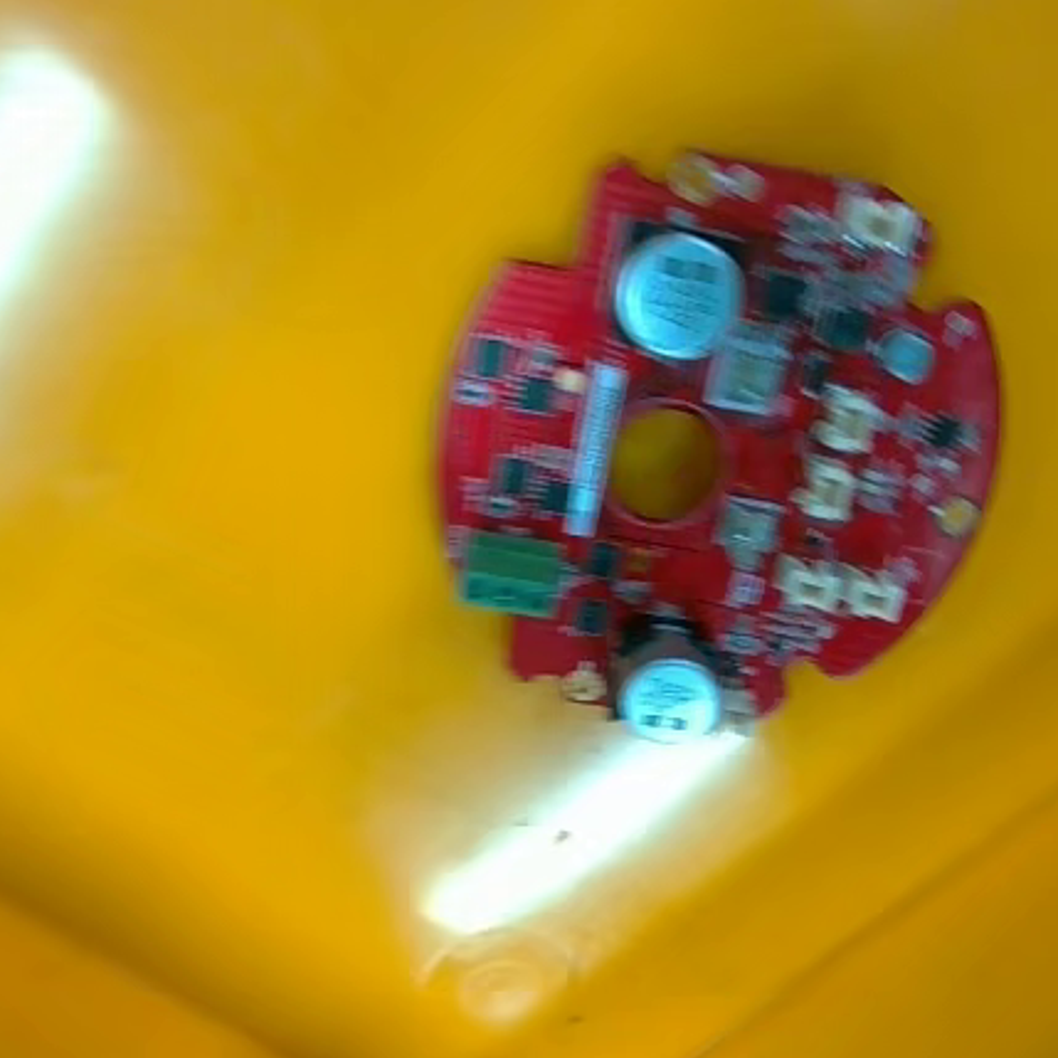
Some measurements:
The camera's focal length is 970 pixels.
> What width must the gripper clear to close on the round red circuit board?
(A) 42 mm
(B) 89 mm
B
